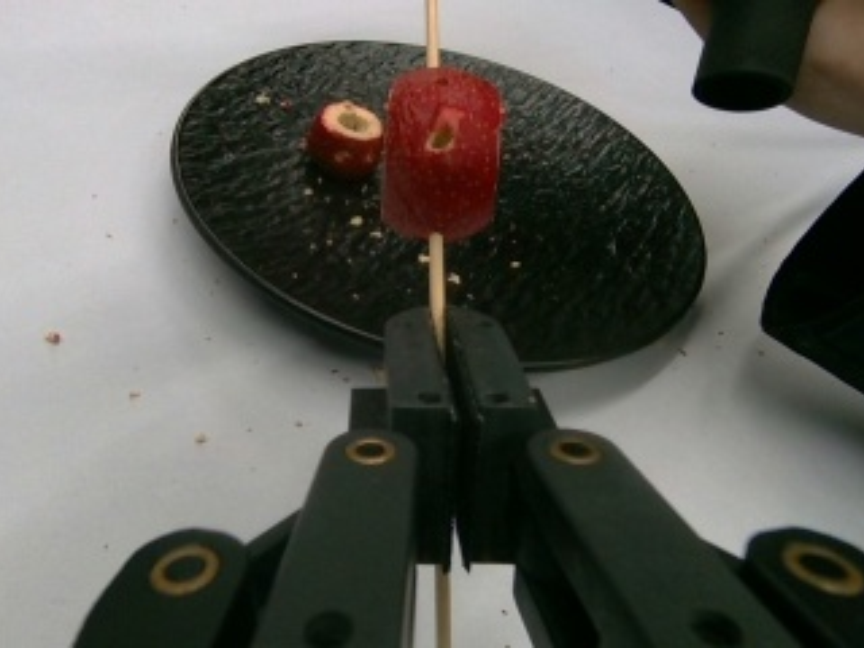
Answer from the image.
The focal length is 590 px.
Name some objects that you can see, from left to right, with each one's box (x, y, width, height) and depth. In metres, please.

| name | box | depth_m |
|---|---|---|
| black plate | [170, 40, 535, 327] | 0.228 |
| red apple piece | [305, 100, 78, 81] | 0.220 |

